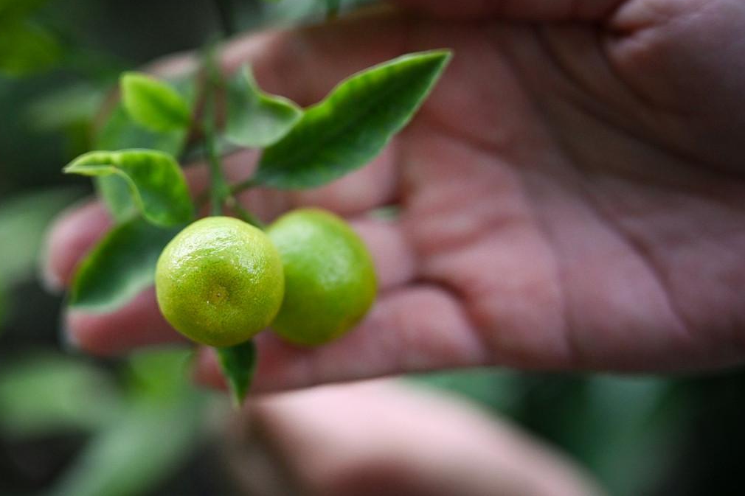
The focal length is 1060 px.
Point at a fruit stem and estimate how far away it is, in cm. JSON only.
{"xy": [211, 133], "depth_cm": 24.7}
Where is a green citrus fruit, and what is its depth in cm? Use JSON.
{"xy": [321, 276], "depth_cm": 22.3}
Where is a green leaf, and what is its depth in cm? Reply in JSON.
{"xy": [351, 121], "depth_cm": 22.6}
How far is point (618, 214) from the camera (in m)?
0.298
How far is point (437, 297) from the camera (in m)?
0.305
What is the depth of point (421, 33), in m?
0.295
